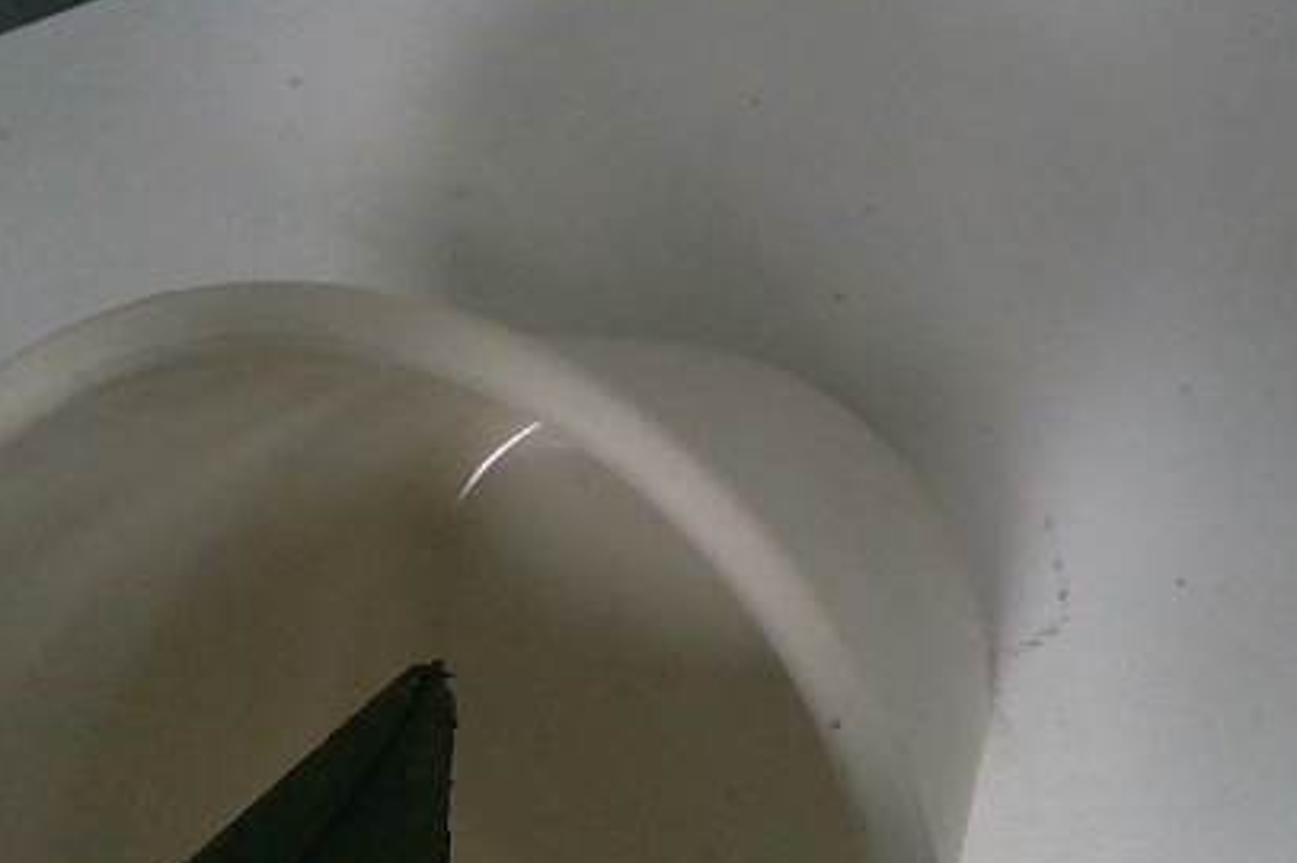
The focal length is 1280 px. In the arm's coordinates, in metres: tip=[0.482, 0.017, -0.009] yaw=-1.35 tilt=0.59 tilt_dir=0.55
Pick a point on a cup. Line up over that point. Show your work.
Cup: pixel (755, 532)
Spot straight below the gripper: (917, 671)
Offset right in the picture ≈ -0.008 m
Offset up in the picture ≈ 0.013 m
Picture right, in the arm's axes = (cos(yaw), sin(yaw)) = (cos(-1.35), sin(-1.35)) = (0.219, -0.976)
Picture up, in the arm's axes = (-sin(yaw), cos(yaw)) = (0.976, 0.219)
Move = offset right × picture right + offset up × picture up = -0.008 × (0.219, -0.976) + 0.013 × (0.976, 0.219) = (0.011, 0.011) m
Goal = tip + move = (0.482, 0.017) + (0.011, 0.011) = (0.493, 0.028) m
Length of the move = √(0.011² + 0.011²) = 0.016 m
Lined up to begin with (within 0.02 m)? 0.016 < 0.02, so yes
